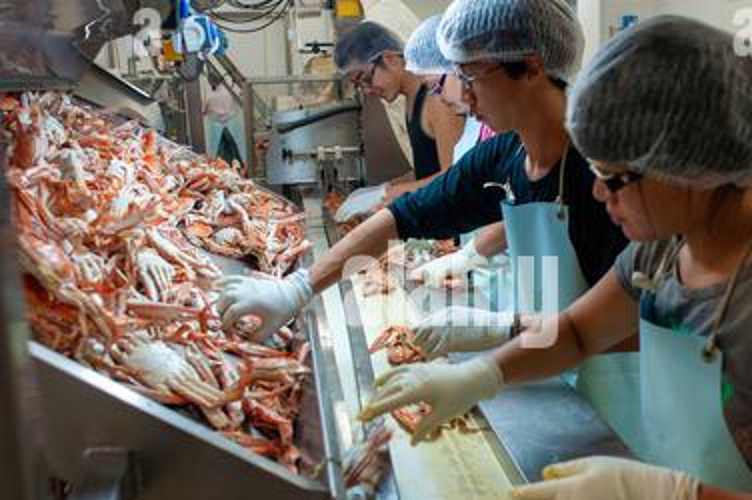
**I need to know: is the spot at (603, 235) nearer the camera than the spot at (633, 219) is?**
no

**I'm trying to tell which is farther from the camera, the white latex glove near (611, 499) or the spot at (397, 389).**
the spot at (397, 389)

**Estimate the camera's range to the eyeglasses near (615, 179). Measure in m. A rough figure will do.**
1.4 meters

**How far does the camera sit from the hair net on head near (693, 107)? Measure in m. A rough figure will do.**
1.3 meters

**What distance separates the spot at (669, 53) from the camera? Measure in m. A rough figure will do.**
1.3 meters

